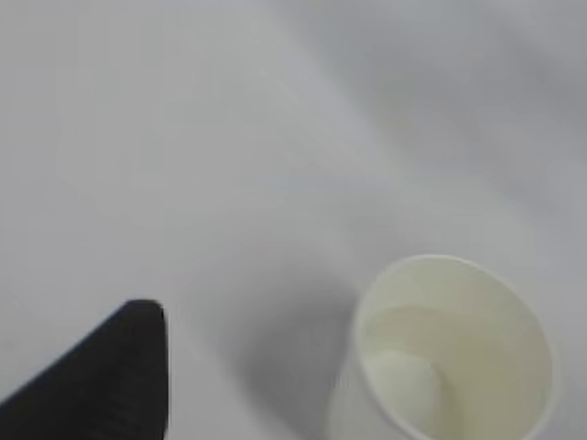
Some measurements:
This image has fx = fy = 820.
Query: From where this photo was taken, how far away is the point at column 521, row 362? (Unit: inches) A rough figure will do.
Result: About 12 inches
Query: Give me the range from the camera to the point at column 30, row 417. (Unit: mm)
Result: About 91 millimetres
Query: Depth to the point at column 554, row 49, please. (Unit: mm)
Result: About 530 millimetres
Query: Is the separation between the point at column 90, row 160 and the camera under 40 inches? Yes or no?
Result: Yes
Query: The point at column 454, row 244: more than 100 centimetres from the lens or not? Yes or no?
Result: No
